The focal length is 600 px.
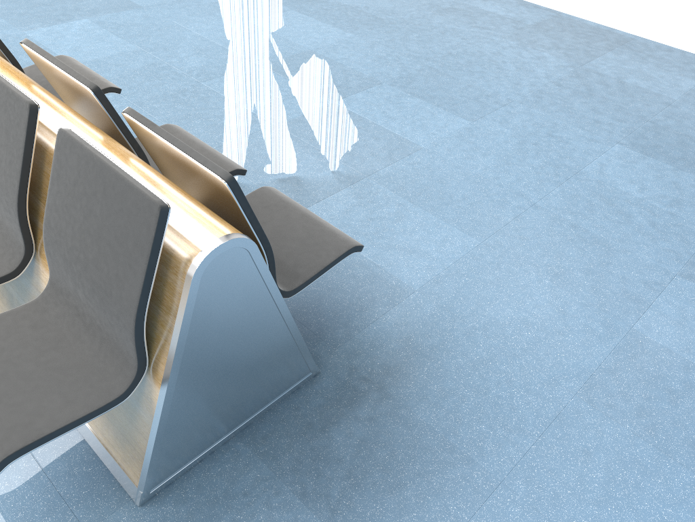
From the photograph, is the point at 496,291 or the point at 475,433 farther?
the point at 496,291

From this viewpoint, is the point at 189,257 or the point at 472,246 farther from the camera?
the point at 472,246

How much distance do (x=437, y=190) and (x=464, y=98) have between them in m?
1.18

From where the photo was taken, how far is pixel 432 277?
8.58 feet

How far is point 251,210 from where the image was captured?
160cm

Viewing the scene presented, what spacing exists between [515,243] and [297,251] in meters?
1.24

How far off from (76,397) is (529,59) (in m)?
4.20

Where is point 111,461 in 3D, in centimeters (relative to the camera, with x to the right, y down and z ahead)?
(-71, 60, 181)

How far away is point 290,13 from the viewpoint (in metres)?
5.07

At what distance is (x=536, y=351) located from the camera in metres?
2.33

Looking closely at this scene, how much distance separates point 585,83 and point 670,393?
2.85 meters

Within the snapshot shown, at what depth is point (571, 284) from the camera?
2.64m

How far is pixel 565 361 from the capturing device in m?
2.29

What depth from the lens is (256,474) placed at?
1.85m

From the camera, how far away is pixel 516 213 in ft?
9.97

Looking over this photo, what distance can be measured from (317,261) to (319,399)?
481mm

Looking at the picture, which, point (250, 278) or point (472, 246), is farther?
point (472, 246)

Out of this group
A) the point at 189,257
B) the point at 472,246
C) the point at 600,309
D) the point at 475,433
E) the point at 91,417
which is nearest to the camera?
the point at 189,257

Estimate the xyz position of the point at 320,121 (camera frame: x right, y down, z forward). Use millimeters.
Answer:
(-137, -697, 3009)

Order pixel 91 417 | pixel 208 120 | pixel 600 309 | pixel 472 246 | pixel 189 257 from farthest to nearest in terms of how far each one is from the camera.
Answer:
pixel 208 120 → pixel 472 246 → pixel 600 309 → pixel 91 417 → pixel 189 257

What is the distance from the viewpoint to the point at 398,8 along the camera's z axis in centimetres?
538

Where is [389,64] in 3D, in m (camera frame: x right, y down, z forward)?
(0.30, -1.43, 4.39)

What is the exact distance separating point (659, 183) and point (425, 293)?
1.73 metres
